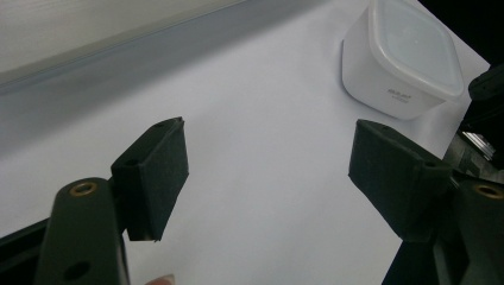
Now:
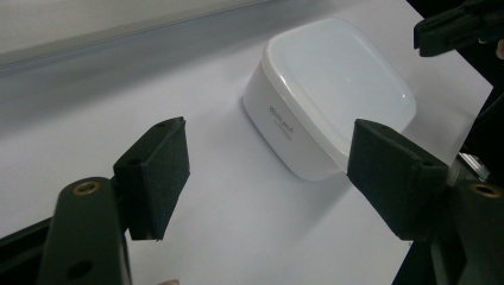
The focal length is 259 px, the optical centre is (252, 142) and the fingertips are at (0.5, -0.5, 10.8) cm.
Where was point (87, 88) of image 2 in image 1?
[94, 95]
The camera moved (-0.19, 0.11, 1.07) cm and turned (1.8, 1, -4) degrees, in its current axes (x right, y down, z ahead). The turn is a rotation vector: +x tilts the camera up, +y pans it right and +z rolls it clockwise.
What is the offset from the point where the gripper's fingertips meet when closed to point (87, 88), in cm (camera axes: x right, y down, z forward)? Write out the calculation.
Same point in image 1: (94, 95)
Lens distortion: small
Without the rotation = (94, 95) rotated by (-1.8, -1, 4) degrees = (92, 92)
Shift in x = 92 − 87 = 5 px, too small to triangulate
Depth by eye ≈ 18.2 cm
Right of the camera = (x − centre x) × depth / focal length = (87 − 252) × 18.2 / 259 = -11.6 cm
Down from the camera = (y − centre y) × depth / focal length = (88 − 142) × 18.2 / 259 = -3.8 cm
From the fingertips = (right, down, depth) − fingertips = (-11.6, -3.8, 18.2) − (0.5, -0.5, 10.8) = (-12.1, -3.3, 7.4) cm
Would the fingertips close on that exact spot? no
